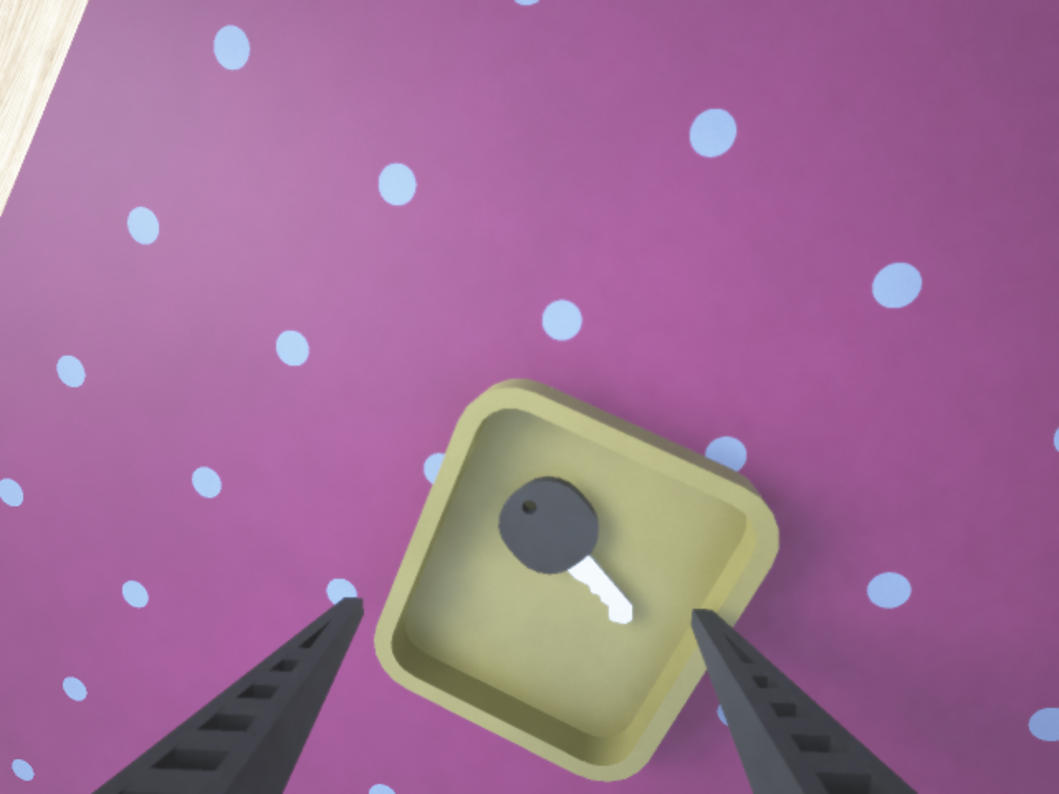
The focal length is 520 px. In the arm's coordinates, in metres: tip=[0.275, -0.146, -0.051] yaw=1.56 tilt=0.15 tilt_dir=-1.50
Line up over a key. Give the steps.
Key: pixel (560, 538)
Where the gripper would land: (536, 575)
Error right in the picture: about 0.006 m
Error up in the picture: about 0.014 m
Picture right, in the arm's axes = (cos(yaw), sin(yaw)) = (cos(1.56), sin(1.56)) = (0.011, 1.000)
Picture up, in the arm's axes = (-sin(yaw), cos(yaw)) = (-1.000, 0.011)
Move = error right * picture right + error up * picture up = 0.006 * (0.011, 1.000) + 0.014 * (-1.000, 0.011) = (-0.014, 0.006) m
Target = tip + move = (0.275, -0.146) + (-0.014, 0.006) = (0.261, -0.140) m
Distance to move = sqrt((-0.014)^2 + 0.006^2) = 0.015 m
Lined up before moving (within 0.02 m)? 0.015 < 0.02, so yes
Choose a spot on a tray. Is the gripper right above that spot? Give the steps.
Tray: pixel (553, 626)
Where the gripper would land: (536, 575)
Error right in the picture: about 0.005 m
Error up in the picture: about -0.015 m
Picture right, in the arm's axes = (cos(yaw), sin(yaw)) = (cos(1.56), sin(1.56)) = (0.011, 1.000)
Picture up, in the arm's axes = (-sin(yaw), cos(yaw)) = (-1.000, 0.011)
Move = error right * picture right + error up * picture up = 0.005 * (0.011, 1.000) + (-0.015) * (-1.000, 0.011) = (0.015, 0.005) m
Target = tip + move = (0.275, -0.146) + (0.015, 0.005) = (0.290, -0.141) m
Distance to move = sqrt(0.015^2 + 0.005^2) = 0.016 m
Lined up (within 0.02 m)? 0.016 < 0.02, so yes
